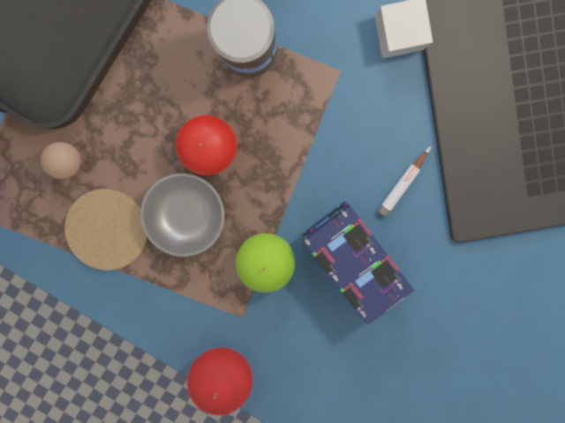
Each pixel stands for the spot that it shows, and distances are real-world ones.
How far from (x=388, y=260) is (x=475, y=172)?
6.31 inches

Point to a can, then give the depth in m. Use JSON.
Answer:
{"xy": [244, 36], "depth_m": 0.558}

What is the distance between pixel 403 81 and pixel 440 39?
2.51 inches

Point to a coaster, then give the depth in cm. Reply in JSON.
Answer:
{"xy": [105, 229], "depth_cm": 70.1}

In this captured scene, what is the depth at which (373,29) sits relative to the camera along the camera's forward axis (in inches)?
26.52

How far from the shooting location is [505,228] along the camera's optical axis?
68.3cm

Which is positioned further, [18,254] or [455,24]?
[18,254]

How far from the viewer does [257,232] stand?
0.701 m

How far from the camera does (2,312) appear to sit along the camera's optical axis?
1.354 meters

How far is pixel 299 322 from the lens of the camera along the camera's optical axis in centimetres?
71.3

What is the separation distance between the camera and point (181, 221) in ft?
2.289

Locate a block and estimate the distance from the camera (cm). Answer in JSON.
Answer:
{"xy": [403, 27], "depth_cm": 62.5}

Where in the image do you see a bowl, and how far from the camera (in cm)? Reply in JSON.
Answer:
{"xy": [182, 214], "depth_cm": 69.7}

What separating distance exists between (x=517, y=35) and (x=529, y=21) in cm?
2.1

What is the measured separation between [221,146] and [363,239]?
188mm

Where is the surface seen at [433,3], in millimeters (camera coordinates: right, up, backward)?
(177, 244, -657)

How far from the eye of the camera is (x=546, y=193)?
67.7cm

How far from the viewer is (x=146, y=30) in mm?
679

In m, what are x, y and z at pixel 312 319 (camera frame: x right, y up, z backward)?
(0.038, -0.136, -0.712)
